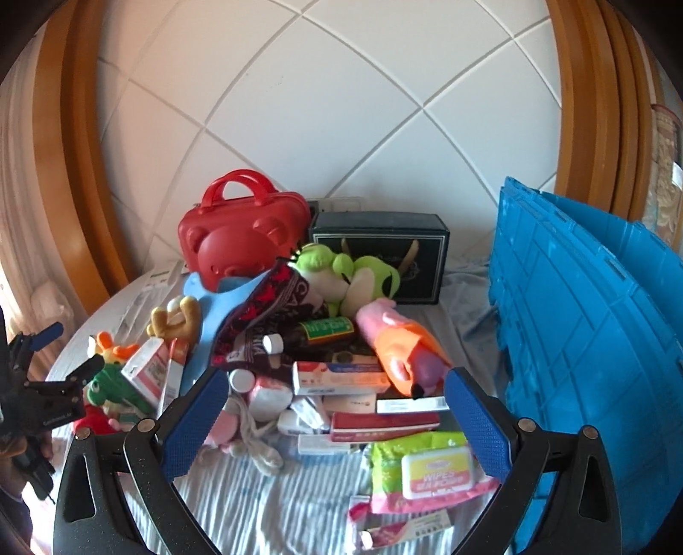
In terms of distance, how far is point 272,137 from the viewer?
1.958 ft

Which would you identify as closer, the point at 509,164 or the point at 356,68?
the point at 356,68

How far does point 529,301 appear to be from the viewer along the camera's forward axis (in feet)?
0.86

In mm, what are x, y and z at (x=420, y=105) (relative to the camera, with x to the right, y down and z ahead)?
(213, -473, 523)

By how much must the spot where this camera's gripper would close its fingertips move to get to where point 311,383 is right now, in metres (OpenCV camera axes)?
(-0.032, 0.079, 0.187)

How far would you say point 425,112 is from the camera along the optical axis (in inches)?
20.93

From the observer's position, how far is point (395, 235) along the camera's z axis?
48.2cm

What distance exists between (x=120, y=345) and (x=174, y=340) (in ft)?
1.03

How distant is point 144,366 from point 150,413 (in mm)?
113

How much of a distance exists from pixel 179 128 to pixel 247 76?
0.26m

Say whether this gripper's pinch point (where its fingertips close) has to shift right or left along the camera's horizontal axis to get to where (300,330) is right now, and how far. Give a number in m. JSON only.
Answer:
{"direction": "left", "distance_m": 0.051}

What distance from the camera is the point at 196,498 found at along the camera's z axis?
241 mm

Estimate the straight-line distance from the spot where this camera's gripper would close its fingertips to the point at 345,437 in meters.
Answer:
0.23

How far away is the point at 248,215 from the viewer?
0.47 meters

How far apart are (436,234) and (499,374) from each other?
0.940 ft

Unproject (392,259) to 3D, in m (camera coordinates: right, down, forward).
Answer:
(0.109, -0.063, 0.506)

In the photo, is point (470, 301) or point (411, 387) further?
point (470, 301)

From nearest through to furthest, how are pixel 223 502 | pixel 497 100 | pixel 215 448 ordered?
pixel 223 502, pixel 215 448, pixel 497 100

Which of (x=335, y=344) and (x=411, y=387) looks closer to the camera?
(x=411, y=387)

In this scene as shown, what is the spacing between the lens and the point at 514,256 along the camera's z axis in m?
0.33

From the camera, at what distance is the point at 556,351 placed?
181 mm

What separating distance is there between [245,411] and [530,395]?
1.177 feet

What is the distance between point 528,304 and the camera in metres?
0.26

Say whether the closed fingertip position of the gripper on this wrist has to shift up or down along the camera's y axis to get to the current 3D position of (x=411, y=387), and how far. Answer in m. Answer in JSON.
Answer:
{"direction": "down", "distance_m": 0.083}

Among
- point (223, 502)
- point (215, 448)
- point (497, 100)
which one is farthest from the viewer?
point (497, 100)

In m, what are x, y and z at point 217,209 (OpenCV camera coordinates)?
(-0.246, -0.169, 0.488)

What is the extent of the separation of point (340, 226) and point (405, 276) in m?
0.17
